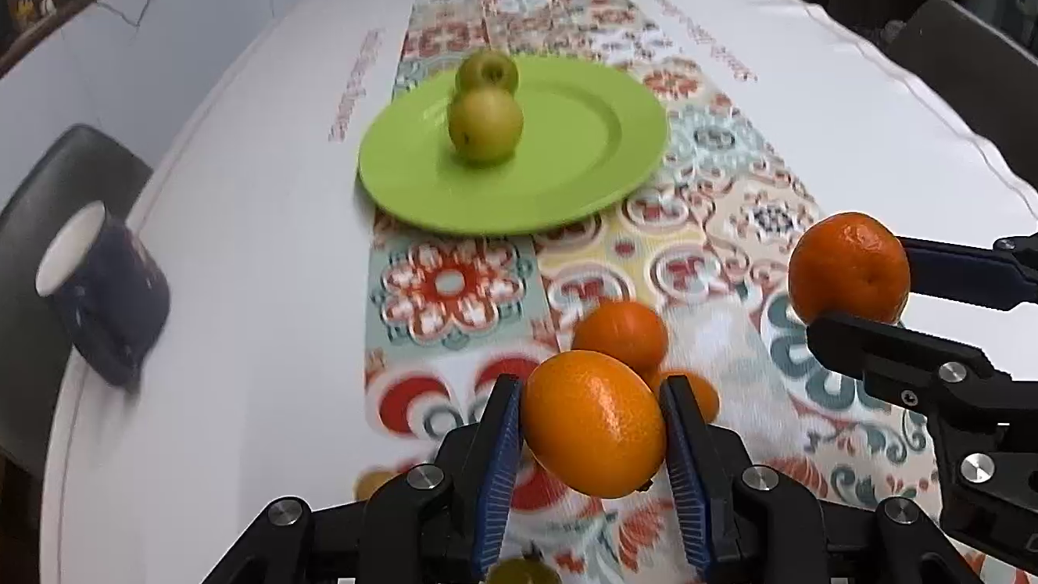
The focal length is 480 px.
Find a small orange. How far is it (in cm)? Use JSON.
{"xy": [590, 420], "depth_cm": 10.1}
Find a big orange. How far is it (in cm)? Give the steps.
Pixel: (625, 329)
Edge pixels: (584, 317), (667, 348)
Size in the image = √((667 − 584)² + (348 − 317)²) = 89 px
Actual size ≈ 3.6 cm
Depth = focal length × actual size ÷ size in the image = 480 × 3.6 ÷ 89 = 19.4 cm
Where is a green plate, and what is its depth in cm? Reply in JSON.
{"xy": [595, 128], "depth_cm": 34.3}
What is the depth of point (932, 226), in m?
0.291
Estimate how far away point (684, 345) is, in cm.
23.0
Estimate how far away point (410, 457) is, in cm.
19.1
